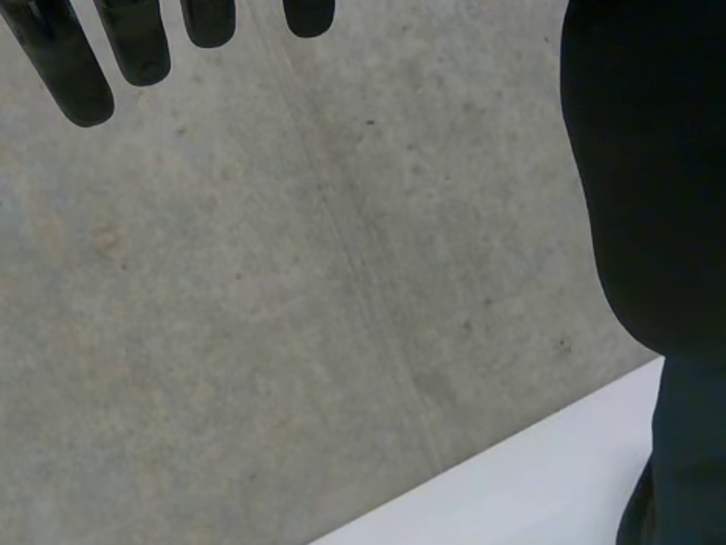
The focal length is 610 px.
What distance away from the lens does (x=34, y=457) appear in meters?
0.62

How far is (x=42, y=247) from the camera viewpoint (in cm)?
62.0

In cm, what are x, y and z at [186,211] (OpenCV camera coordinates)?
(-19.5, -6.7, 66.3)

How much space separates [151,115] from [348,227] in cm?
25.4

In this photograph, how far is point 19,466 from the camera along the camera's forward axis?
0.62 m

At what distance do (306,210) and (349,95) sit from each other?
0.15 meters

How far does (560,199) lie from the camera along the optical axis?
0.80 meters

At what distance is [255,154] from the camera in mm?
684

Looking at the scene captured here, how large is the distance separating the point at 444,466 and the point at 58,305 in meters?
0.49

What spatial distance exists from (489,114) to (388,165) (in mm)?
150

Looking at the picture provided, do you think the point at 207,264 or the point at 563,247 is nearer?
the point at 207,264

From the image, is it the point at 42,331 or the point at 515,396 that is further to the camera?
the point at 515,396

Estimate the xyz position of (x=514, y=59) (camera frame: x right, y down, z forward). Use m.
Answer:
(0.190, -0.269, 0.775)

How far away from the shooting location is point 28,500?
62.2 centimetres

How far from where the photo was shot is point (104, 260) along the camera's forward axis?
0.64 metres

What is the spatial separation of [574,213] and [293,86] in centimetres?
39.6

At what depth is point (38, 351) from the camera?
621 mm

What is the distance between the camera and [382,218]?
0.73 m

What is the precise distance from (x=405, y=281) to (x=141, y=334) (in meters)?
0.31

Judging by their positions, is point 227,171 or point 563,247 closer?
point 227,171

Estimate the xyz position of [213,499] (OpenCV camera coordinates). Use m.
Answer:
(-0.169, 0.255, 0.679)
